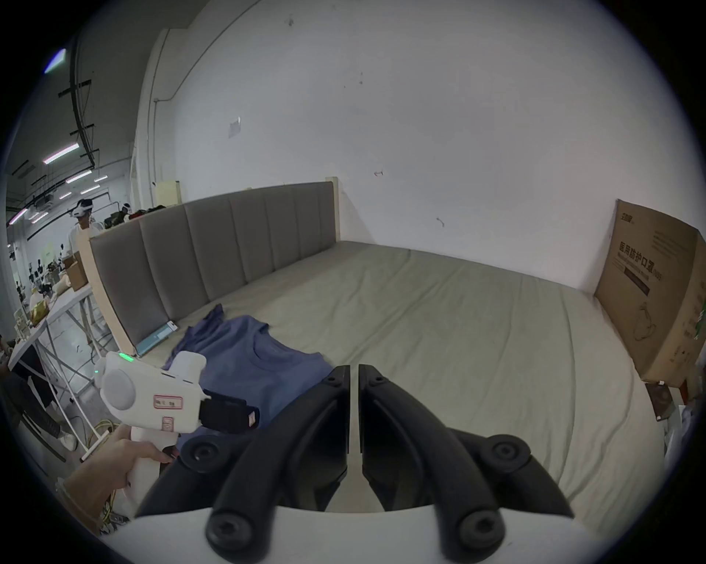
Ranking the point at (x=523, y=314) and the point at (x=321, y=277) by distance from the camera, which comes out farther?
point at (x=321, y=277)

closest to cam between the point at (x=454, y=182) and the point at (x=316, y=99)?
point at (x=454, y=182)

Tell me which of the point at (x=312, y=127) and the point at (x=192, y=250) is more distant from the lens.
point at (x=312, y=127)

Guess how far the point at (x=231, y=212) is from the lens. I need it in cm. Number only.
62.3

For the log: distance between the point at (x=321, y=277) and the point at (x=454, y=182)? I need it in cm. Number only.
72.5

What is the distance between the point at (x=231, y=212) and the point at (x=316, y=99), measured point to point? I need it in cm. Number only.
93.8

